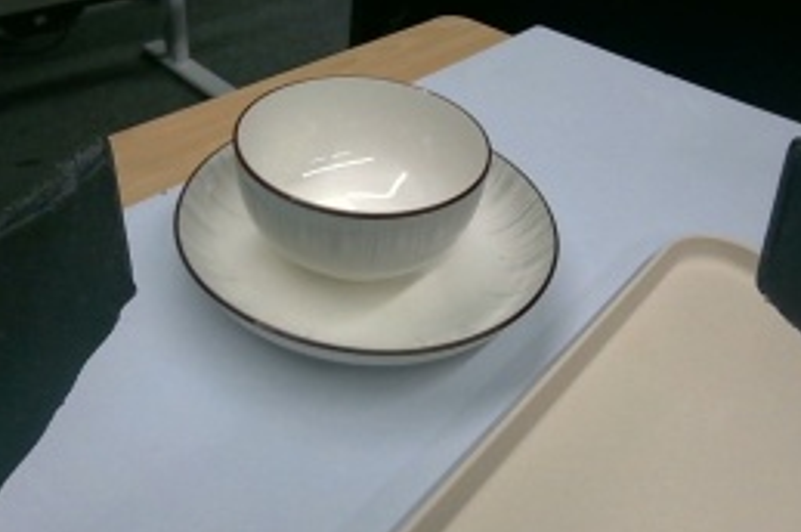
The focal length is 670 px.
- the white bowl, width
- 108 mm
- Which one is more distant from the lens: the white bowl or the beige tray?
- The white bowl
